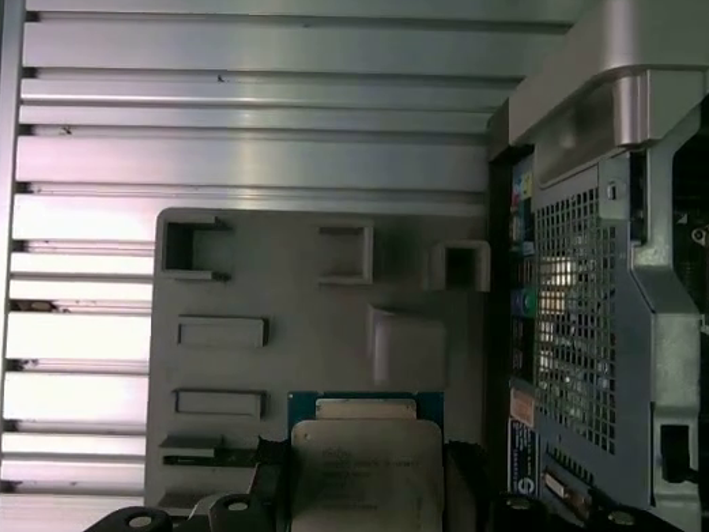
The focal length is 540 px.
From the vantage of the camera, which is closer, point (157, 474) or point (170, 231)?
point (170, 231)

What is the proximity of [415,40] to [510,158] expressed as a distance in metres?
0.109

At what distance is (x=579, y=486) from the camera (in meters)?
0.262

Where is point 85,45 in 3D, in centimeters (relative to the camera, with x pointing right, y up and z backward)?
(-18.5, 15.1, -35.8)

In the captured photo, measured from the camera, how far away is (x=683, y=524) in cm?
19.1

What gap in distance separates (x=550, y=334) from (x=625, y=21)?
0.152 metres

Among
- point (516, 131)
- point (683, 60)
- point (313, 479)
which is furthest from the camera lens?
point (516, 131)

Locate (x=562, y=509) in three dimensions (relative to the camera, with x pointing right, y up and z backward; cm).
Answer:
(11.5, -13.5, -30.3)

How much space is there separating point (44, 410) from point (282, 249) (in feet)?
0.626

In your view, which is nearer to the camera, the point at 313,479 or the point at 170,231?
the point at 313,479

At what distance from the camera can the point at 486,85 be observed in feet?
1.204

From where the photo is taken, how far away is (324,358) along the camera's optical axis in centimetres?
35.0

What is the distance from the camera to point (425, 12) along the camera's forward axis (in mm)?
367

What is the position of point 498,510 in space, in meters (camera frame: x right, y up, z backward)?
(0.029, -0.050, -0.111)

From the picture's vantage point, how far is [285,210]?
1.177 feet

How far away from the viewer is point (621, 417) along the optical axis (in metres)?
0.212

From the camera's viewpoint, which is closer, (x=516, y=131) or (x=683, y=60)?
(x=683, y=60)

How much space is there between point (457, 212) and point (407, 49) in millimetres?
117

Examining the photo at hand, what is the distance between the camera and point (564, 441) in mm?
265

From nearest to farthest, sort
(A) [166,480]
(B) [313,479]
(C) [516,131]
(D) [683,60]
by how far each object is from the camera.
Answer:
(B) [313,479], (D) [683,60], (C) [516,131], (A) [166,480]

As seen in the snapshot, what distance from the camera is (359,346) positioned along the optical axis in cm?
35.1

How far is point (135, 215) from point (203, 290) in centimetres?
6.9

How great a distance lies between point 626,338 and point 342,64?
0.252 metres
